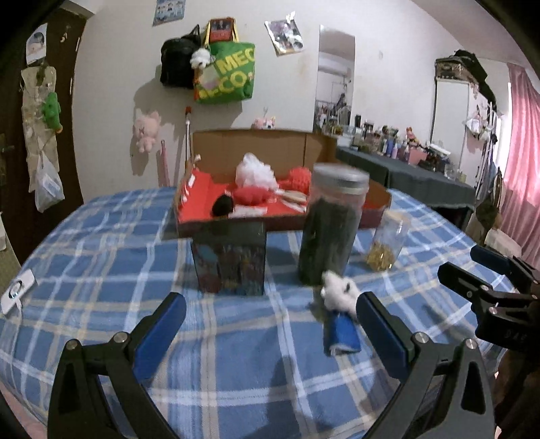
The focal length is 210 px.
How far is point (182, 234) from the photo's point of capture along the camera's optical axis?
0.267m

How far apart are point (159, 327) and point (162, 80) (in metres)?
1.297

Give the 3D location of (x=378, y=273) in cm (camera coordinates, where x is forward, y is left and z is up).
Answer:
(24.3, -14.1, -5.2)

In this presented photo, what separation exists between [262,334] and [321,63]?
1540 millimetres

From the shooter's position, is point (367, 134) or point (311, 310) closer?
point (311, 310)

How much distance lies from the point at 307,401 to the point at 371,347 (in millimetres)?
79

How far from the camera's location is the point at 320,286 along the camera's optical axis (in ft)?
0.725

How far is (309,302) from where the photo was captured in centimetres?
19.8

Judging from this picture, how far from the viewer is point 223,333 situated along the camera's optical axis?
165 mm

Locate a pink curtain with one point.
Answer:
(521,152)

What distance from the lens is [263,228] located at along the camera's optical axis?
20.1 centimetres

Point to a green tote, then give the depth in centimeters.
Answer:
(226, 76), 82.6 centimeters

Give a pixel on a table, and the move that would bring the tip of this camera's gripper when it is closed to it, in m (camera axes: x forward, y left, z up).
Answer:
(101, 270), offset (0.078, 0.230, -0.014)

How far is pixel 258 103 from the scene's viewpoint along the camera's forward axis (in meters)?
1.114

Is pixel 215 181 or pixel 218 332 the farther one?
pixel 215 181

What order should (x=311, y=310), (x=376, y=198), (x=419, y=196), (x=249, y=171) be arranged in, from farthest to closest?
1. (x=419, y=196)
2. (x=249, y=171)
3. (x=376, y=198)
4. (x=311, y=310)

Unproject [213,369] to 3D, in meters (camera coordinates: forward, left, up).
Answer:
(0.133, 0.045, -0.106)

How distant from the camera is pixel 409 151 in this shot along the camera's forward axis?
3.885 feet

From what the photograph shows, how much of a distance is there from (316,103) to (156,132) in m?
1.051

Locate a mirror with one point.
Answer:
[335, 78]

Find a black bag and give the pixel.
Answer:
(176, 64)

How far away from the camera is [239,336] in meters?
0.164
